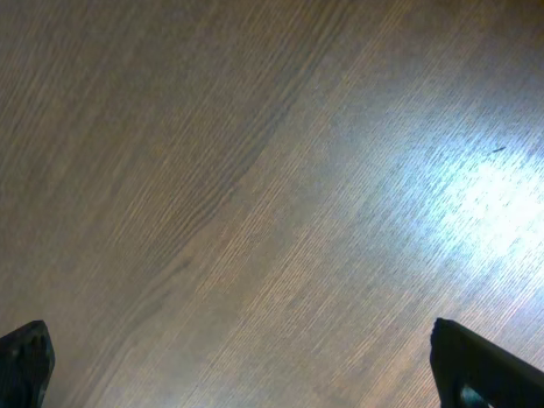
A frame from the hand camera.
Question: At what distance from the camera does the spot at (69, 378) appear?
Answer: Roughly 34.5 centimetres

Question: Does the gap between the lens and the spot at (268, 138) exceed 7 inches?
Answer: Yes

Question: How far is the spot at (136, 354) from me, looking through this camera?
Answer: Roughly 34.7 centimetres

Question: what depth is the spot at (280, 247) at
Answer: Roughly 34.0 centimetres

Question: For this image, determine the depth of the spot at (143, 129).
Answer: Roughly 30.7 centimetres

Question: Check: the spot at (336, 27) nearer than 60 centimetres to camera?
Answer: Yes

